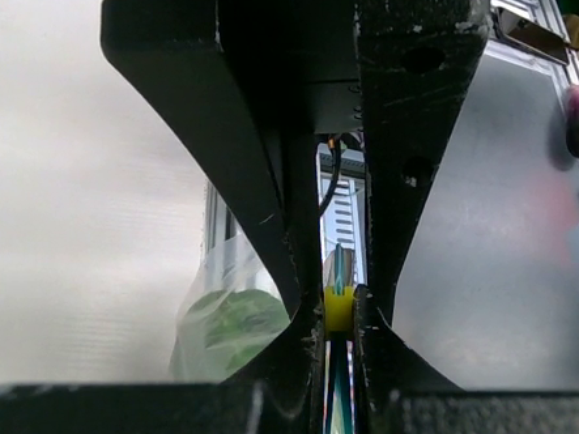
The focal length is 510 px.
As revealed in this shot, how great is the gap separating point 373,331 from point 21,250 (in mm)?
384

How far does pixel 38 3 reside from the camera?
54.1 cm

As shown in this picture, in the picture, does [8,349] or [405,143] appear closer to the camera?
[405,143]

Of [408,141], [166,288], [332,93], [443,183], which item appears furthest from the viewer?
[443,183]

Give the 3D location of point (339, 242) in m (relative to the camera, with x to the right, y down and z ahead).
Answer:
(0.050, 0.026, 0.510)

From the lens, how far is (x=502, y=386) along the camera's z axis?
49.0cm

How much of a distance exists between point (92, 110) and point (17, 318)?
0.204 m

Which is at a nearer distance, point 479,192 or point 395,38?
point 395,38

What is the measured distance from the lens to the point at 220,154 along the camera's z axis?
12.3 centimetres

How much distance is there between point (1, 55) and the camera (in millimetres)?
497

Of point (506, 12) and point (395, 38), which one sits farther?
point (506, 12)

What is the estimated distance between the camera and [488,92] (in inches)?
28.28

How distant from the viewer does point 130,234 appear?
0.451m

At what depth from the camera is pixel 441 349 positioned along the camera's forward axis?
1.603ft

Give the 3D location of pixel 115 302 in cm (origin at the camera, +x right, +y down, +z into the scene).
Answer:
(-13.7, 6.8, 42.0)

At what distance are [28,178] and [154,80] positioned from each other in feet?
1.290

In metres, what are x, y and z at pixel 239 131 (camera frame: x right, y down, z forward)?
(-0.011, -0.019, 0.116)

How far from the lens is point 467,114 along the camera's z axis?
67.7cm

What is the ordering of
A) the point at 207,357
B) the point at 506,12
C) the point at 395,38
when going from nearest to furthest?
the point at 395,38 → the point at 207,357 → the point at 506,12

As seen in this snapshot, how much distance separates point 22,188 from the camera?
442 mm

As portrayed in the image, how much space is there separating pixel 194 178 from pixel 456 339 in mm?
305

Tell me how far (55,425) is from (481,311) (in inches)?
21.54

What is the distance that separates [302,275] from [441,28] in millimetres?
92
